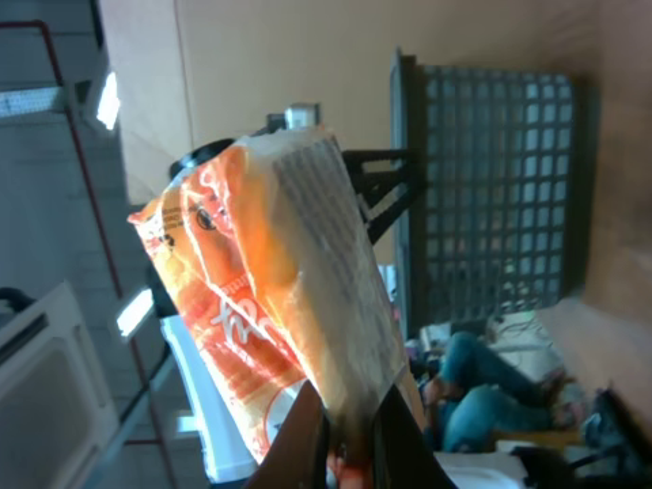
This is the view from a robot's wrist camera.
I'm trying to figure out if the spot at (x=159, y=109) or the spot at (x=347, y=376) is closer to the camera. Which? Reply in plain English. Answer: The spot at (x=347, y=376), I think.
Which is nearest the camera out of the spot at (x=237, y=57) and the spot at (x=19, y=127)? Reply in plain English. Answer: The spot at (x=237, y=57) is closer.
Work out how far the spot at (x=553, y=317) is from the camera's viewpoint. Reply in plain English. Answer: About 76.6 cm from the camera.
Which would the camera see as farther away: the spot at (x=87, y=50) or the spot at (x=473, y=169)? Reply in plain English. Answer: Probably the spot at (x=87, y=50).
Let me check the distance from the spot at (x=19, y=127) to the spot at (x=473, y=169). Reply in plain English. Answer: 393.1 cm or so.
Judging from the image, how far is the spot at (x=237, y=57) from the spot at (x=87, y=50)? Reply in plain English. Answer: Estimated: 326.8 cm.
